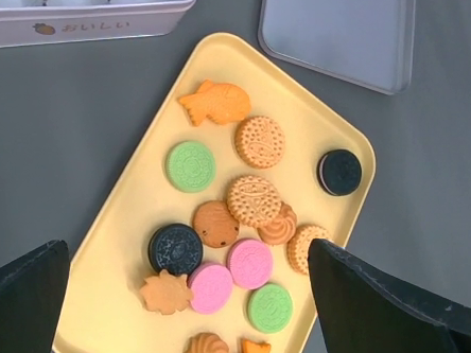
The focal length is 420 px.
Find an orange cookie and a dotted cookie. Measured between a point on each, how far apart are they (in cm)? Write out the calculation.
Orange cookie: pixel (260, 138), depth ≈ 37.8 cm
Dotted cookie: pixel (254, 200), depth ≈ 36.3 cm
Difference in the image plane ≈ 5.7 cm
Depth difference = 37.8 − 36.3 = 1.5 cm
Total distance = √(difference in the image plane² + depth difference²) = √(5.7² + 1.5²) = 5.9 cm
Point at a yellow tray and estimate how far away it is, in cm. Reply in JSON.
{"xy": [109, 336], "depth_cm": 32.7}
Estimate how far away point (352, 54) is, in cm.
43.9
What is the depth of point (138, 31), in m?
0.35
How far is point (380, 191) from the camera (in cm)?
43.9
